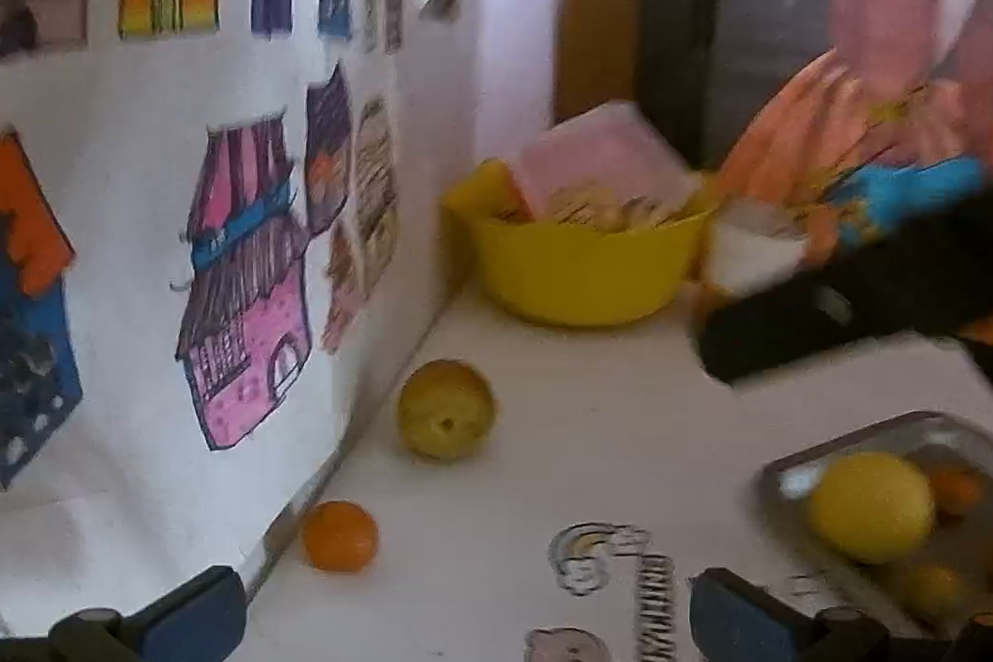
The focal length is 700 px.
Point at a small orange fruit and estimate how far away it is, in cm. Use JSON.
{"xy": [341, 535], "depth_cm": 28.6}
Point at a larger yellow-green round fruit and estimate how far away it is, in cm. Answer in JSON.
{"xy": [444, 408], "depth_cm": 34.8}
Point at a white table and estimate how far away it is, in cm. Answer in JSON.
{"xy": [482, 655], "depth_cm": 25.9}
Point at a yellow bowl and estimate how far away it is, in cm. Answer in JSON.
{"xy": [585, 260], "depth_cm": 46.7}
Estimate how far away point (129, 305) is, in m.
0.176
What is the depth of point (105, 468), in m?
0.175
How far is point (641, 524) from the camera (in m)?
0.334
